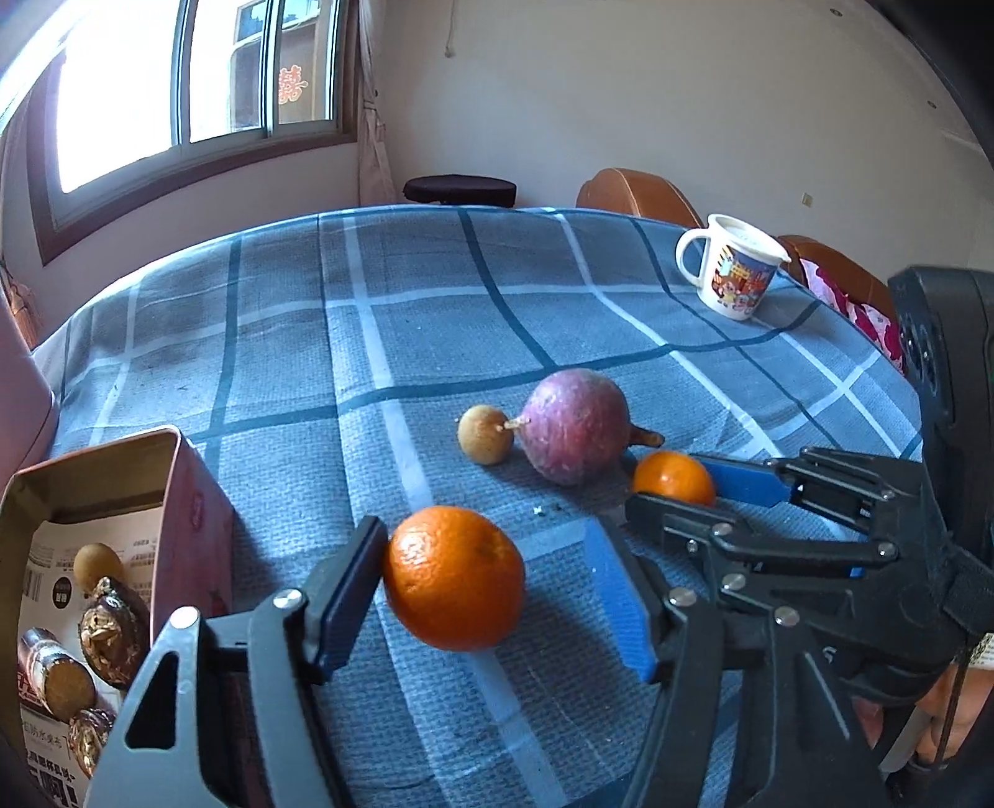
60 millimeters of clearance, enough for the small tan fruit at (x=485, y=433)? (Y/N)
Y.
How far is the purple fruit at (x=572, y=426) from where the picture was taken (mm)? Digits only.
140
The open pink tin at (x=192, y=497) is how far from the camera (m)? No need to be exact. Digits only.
0.11
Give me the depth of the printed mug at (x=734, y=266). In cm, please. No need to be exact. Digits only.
30
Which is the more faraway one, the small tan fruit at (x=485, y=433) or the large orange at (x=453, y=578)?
small tan fruit
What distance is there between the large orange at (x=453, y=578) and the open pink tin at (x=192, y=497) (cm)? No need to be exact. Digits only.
10
